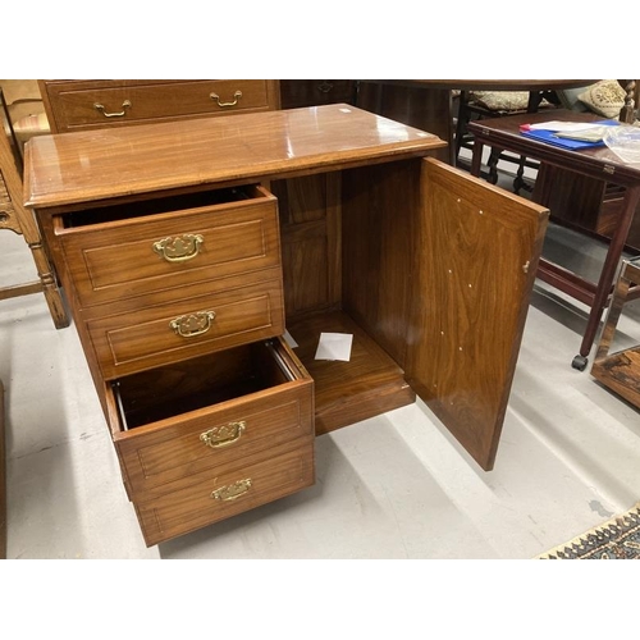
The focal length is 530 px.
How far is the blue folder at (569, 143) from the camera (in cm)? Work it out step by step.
Opposite edges: (520, 127), (618, 125)
Actual size ≈ 29.2 cm
Size in pixels = √((618 − 520)² + (127 − 125)²) = 98 px
Distance = focal length × actual size ÷ size in pixels = 530 × 29.2 ÷ 98 = 157.9 cm
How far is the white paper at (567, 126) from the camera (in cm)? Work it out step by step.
Opposite edges: (521, 125), (614, 124)
Actual size ≈ 29.8 cm
Size in pixels = √((614 − 521)² + (125 − 124)²) = 93 px
Distance = focal length × actual size ÷ size in pixels = 530 × 29.8 ÷ 93 = 169.8 cm
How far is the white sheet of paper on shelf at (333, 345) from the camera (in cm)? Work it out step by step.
Opposite edges: (317, 347), (352, 347)
Actual size ≈ 10.5 cm
Size in pixels = 352 − 317 = 35 px
Distance = focal length × actual size ÷ size in pixels = 530 × 10.5 ÷ 35 = 159.0 cm
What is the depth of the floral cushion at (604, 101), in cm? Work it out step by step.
Opposite edges: (577, 96), (625, 96)
Actual size ≈ 21.8 cm
Size in pixels = 625 − 577 = 48 px
Distance = focal length × actual size ÷ size in pixels = 530 × 21.8 ÷ 48 = 240.7 cm
